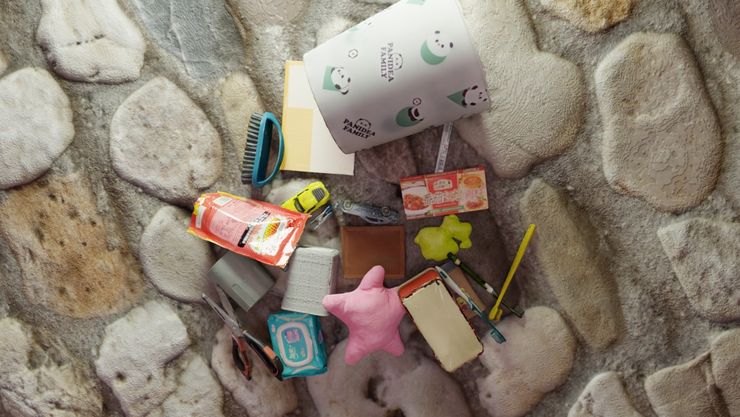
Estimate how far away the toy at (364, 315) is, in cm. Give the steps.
Edges: (367, 271), (400, 355)
Real span across the view ≈ 16.5 cm
Apparent span = √((400 − 367)² + (355 − 271)²) = 90 px
Focal length ≈ 530 px
Distance from the camera = focal length × real span ÷ apparent span = 530 × 16.5 ÷ 90 = 97.2 cm
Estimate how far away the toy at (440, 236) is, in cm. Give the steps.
Edges: (420, 250), (471, 225)
Real span across the view ≈ 10.4 cm
Apparent span = √((471 − 420)² + (250 − 225)²) = 57 px
Distance from the camera = focal length × real span ÷ apparent span = 530 × 10.4 ÷ 57 = 96.7 cm
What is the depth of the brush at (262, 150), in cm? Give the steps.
Edges: (269, 112), (257, 188)
Real span across the view ≈ 14.3 cm
Apparent span = √((269 − 257)² + (188 − 112)²) = 77 px
Distance from the camera = focal length × real span ÷ apparent span = 530 × 14.3 ÷ 77 = 98.4 cm
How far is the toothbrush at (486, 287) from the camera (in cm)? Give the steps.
Edges: (447, 254), (523, 315)
Real span across the view ≈ 18.0 cm
Apparent span = √((523 − 447)² + (315 − 254)²) = 97 px
Distance from the camera = focal length × real span ÷ apparent span = 530 × 18.0 ÷ 97 = 98.4 cm
